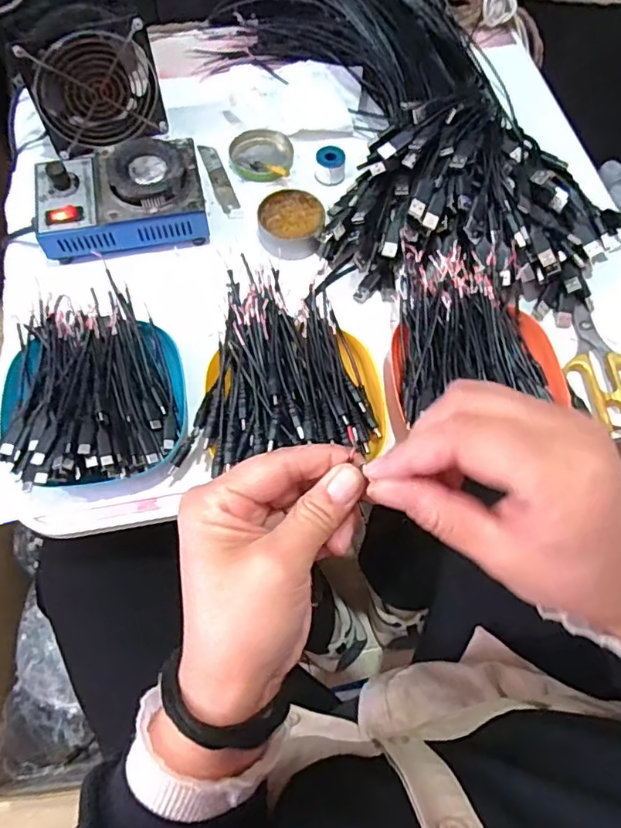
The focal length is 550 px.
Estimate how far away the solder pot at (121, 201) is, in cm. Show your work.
Endpoints: (34, 216), (203, 192)
Actual size ≈ 15.9 cm
Apparent size = √((203 − 34)² + (216 − 192)²) = 171 px
Depth = focal length × actual size / apparent size = 550 × 15.9 / 171 = 51.1 cm
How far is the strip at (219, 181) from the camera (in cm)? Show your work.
Endpoints: (204, 145), (233, 216)
Actual size ≈ 7.8 cm
Apparent size = √((233 − 204)² + (216 − 145)²) = 77 px
Depth = focal length × actual size / apparent size = 550 × 7.8 / 77 = 55.7 cm
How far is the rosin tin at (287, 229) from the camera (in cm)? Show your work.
Endpoints: (291, 189), (291, 260)
Actual size ≈ 6.8 cm
Apparent size = 260 − 189 = 71 px
Depth = focal length × actual size / apparent size = 550 × 6.8 / 71 = 52.7 cm
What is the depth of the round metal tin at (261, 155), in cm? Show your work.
Endpoints: (228, 155), (293, 155)
Actual size ≈ 6.9 cm
Apparent size = 293 − 228 = 65 px
Depth = focal length × actual size / apparent size = 550 × 6.9 / 65 = 58.4 cm
